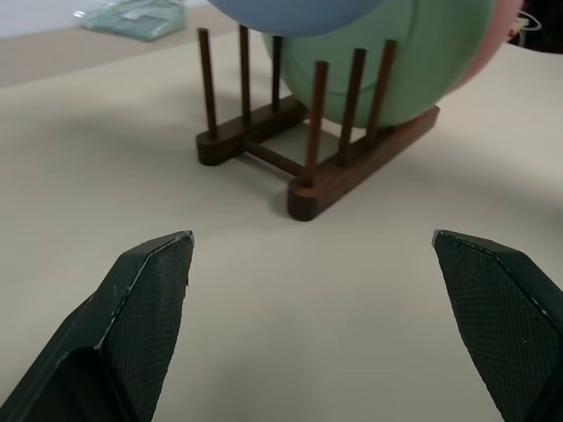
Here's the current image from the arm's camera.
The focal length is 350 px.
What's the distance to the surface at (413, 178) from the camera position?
The range from the camera to the surface at (413, 178) is 268 mm.
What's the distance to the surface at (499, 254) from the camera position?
The range from the camera to the surface at (499, 254) is 74 mm.
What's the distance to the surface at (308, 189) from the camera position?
The range from the camera to the surface at (308, 189) is 217 mm.
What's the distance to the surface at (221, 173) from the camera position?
The range from the camera to the surface at (221, 173) is 256 mm.
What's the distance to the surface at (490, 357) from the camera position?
The range from the camera to the surface at (490, 357) is 76 mm.
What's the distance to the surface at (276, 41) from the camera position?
The range from the camera to the surface at (276, 41) is 272 mm.
